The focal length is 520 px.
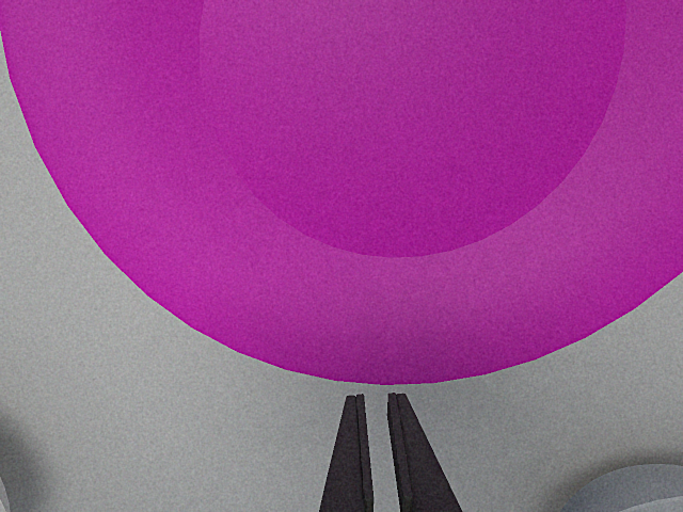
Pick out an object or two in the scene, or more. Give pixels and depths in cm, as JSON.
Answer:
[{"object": "plate", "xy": [368, 169], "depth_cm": 18.2}]

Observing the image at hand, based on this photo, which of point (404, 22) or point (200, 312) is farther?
point (200, 312)

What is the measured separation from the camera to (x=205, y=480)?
27.8 centimetres

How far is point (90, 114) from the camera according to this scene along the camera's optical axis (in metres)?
0.159

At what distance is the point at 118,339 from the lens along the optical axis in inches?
8.93

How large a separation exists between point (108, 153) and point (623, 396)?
0.246 meters

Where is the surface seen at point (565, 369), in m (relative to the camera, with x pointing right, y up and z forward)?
(0.103, -0.052, 0.238)

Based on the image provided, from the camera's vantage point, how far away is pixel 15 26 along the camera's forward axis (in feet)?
0.463

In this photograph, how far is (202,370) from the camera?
237 millimetres

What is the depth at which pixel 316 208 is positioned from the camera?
0.190 metres

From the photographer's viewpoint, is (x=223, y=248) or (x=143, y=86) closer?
(x=143, y=86)

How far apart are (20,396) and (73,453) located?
0.143ft

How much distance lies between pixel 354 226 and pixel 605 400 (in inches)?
6.12

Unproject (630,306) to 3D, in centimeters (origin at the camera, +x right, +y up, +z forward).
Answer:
(10.7, -1.9, 19.2)

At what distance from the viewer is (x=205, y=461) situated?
26.9 centimetres

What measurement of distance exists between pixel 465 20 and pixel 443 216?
66 millimetres

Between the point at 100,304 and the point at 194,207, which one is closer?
the point at 194,207

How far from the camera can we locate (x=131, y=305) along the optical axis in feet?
0.713
